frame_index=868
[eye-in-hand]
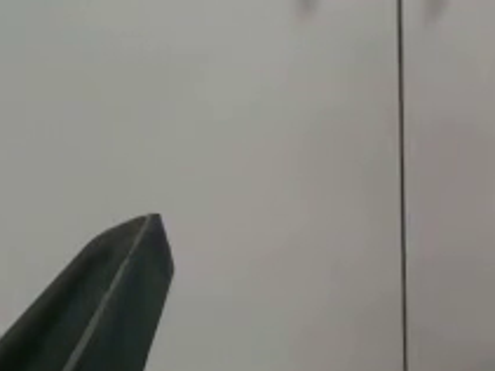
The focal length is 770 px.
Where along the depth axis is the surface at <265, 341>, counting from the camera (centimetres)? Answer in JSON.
{"answer_cm": 69.8}
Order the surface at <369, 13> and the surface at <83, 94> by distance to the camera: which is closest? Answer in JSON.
{"answer": "surface at <369, 13>"}
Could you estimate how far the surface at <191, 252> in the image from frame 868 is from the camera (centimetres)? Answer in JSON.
{"answer_cm": 64.8}
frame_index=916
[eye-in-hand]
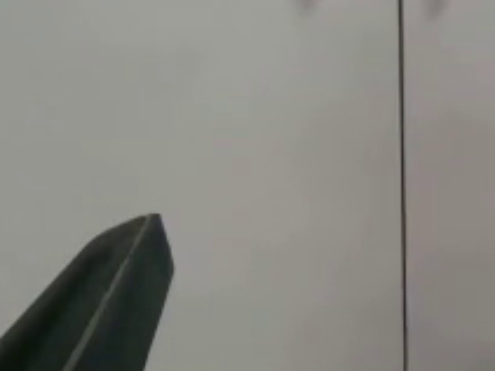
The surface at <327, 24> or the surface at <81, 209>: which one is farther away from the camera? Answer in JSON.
{"answer": "surface at <81, 209>"}
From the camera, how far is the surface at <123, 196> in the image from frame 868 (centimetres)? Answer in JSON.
{"answer_cm": 62.2}
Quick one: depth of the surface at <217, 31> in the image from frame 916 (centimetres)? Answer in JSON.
{"answer_cm": 51.9}
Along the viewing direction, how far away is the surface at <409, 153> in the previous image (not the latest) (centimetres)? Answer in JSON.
{"answer_cm": 54.3}
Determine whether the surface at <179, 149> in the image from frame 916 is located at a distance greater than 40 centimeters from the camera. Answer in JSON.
{"answer": true}
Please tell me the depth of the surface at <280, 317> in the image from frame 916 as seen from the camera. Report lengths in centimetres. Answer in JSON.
{"answer_cm": 67.4}
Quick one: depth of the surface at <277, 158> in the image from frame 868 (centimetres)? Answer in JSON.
{"answer_cm": 57.0}
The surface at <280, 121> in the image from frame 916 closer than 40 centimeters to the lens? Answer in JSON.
{"answer": false}
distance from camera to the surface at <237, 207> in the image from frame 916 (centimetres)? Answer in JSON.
{"answer_cm": 60.5}
